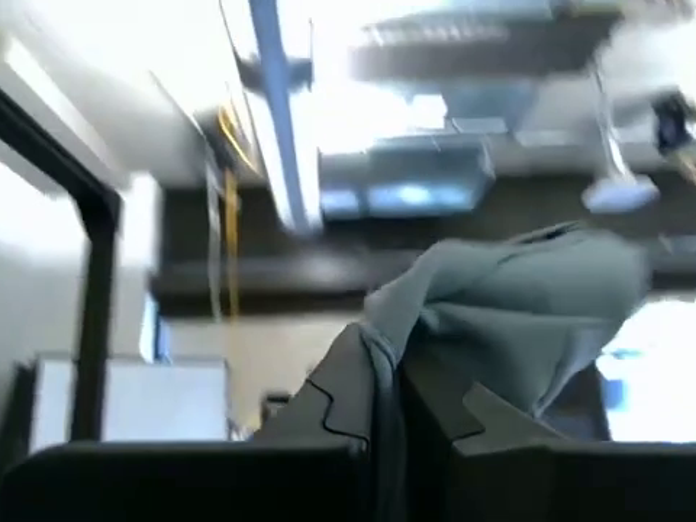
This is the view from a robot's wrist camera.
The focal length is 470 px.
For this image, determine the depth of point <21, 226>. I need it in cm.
Seen from the camera, point <21, 226> lies at a depth of 304.7 centimeters.

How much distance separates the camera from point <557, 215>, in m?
Point <557, 215> is at a depth of 3.538 meters.

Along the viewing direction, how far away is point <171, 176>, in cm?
Seen from the camera, point <171, 176> lies at a depth of 366.4 centimeters.

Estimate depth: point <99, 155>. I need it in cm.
Along the camera's viewing axis, point <99, 155> is 307.7 centimeters out.

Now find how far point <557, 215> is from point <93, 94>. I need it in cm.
The segment joining point <93, 94> and point <557, 215> has a length of 327.7 centimeters.

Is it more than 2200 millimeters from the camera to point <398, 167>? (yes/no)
yes

